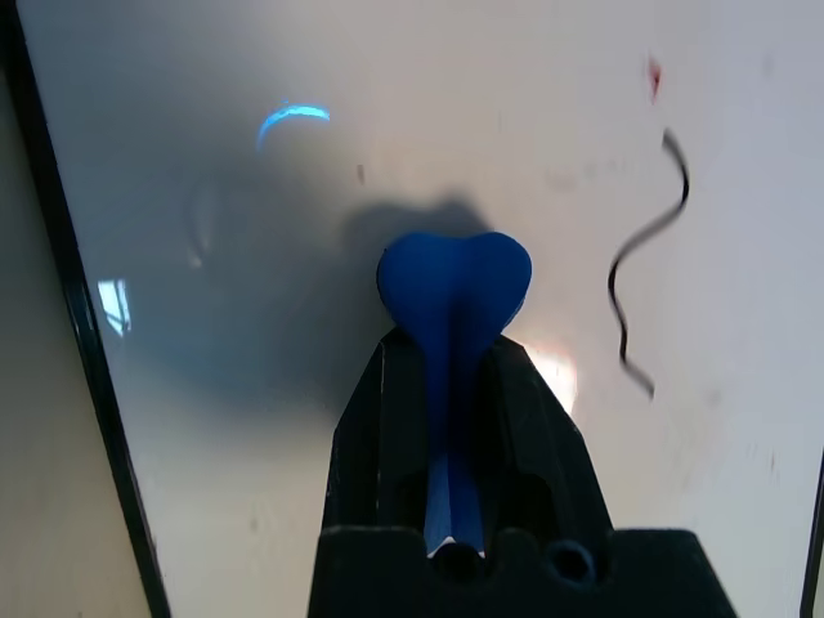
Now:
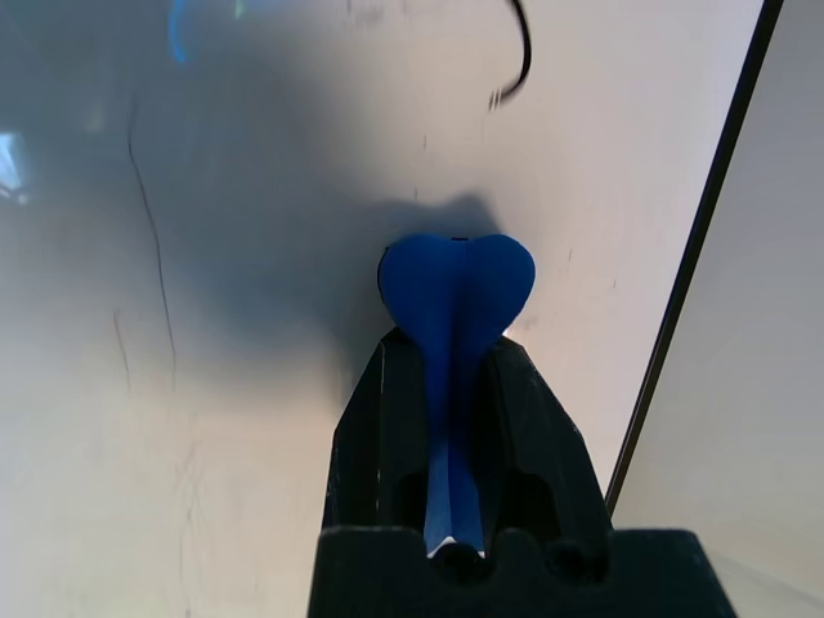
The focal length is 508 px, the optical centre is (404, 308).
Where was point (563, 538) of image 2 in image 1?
on the gripper
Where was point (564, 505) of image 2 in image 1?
on the gripper
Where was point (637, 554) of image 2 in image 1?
on the gripper
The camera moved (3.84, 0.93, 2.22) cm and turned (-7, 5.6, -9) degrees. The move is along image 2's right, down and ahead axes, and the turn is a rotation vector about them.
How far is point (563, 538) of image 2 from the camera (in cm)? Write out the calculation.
In image 1: it moves with the camera, so can't triangulate
Depth by eye ~ 6.9 cm
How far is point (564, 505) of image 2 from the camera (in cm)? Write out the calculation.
In image 1: it moves with the camera, so can't triangulate
Depth by eye ~ 7.3 cm
